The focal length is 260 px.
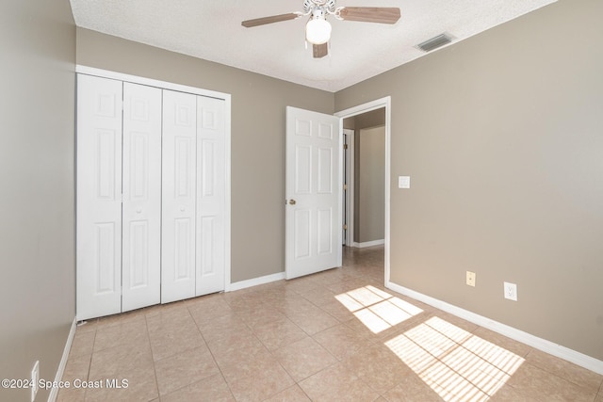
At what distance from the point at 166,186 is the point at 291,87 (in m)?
2.00

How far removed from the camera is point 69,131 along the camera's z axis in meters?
1.96

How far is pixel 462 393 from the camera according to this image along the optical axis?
1513 mm

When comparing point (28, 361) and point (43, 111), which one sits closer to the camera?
point (28, 361)

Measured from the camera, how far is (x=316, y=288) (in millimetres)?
3055

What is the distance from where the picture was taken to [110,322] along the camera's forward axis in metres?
2.29

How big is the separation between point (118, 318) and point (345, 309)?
6.88ft

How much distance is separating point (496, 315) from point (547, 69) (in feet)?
6.42

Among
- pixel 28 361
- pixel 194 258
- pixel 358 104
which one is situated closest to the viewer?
pixel 28 361

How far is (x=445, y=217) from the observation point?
2537 mm

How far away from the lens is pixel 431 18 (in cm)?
211

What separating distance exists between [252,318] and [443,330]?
1644 mm

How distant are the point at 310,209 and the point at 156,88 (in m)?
2.17

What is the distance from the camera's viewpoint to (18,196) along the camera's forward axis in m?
1.02

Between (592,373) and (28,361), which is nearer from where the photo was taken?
(28,361)

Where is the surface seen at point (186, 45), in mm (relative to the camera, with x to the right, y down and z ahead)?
(-1126, -1516, 2535)

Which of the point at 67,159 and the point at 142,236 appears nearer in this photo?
the point at 67,159

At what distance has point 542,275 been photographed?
76.5 inches

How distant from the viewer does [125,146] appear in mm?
2395

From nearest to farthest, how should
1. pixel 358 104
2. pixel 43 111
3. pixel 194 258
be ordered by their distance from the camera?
pixel 43 111
pixel 194 258
pixel 358 104

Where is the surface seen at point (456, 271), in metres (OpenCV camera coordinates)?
(1.46, 0.67, 2.46)

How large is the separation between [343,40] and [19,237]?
2638 mm

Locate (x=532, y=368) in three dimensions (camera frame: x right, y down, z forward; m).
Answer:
(1.53, 1.11, 1.72)
